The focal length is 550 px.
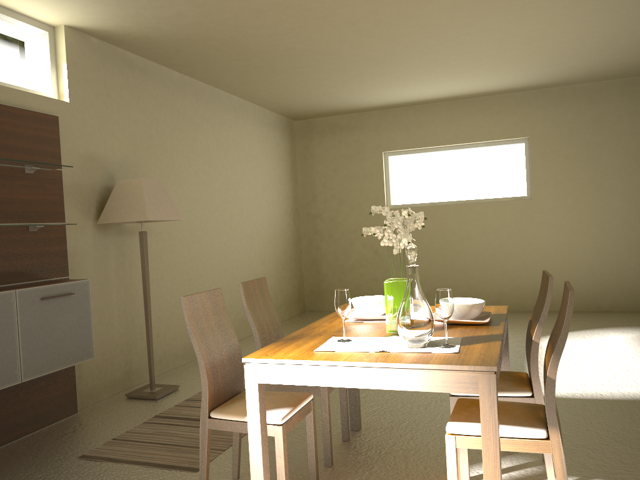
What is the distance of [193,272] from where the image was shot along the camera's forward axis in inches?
230

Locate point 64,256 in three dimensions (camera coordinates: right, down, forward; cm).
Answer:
(-192, 12, 416)

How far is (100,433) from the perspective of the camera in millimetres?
3755

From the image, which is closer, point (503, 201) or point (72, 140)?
point (72, 140)

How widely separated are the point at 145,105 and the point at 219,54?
0.85m

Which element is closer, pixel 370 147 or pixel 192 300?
pixel 192 300

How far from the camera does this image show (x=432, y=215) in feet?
26.2

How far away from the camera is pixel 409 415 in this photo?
3.76m

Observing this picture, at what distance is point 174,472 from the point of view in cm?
306

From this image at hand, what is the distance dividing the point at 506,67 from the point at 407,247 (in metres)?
4.78

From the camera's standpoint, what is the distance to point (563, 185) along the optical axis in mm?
7366

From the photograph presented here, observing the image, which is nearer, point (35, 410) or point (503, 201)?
point (35, 410)

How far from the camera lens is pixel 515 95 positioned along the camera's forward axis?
753 cm

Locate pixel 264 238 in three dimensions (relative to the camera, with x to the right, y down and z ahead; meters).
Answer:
(-0.75, -0.02, 7.44)

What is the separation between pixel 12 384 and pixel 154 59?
128 inches

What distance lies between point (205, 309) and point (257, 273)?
4.45 metres

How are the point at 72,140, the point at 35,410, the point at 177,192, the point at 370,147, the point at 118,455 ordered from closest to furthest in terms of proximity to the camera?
1. the point at 118,455
2. the point at 35,410
3. the point at 72,140
4. the point at 177,192
5. the point at 370,147

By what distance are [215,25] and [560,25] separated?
3048 mm

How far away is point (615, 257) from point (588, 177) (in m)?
1.10

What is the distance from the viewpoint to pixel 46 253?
158 inches

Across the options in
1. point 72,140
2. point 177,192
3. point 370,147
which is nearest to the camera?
point 72,140

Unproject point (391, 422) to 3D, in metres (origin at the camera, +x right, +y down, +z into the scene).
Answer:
(0.47, 1.20, 3.65)

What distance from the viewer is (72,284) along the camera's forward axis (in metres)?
3.78
